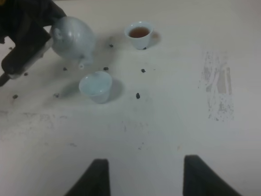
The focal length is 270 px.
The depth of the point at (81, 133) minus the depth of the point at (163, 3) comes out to -9.0 inches.
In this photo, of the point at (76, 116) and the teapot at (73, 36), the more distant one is the point at (76, 116).
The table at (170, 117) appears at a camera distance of 17.6 inches.
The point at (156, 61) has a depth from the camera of 21.4 inches.
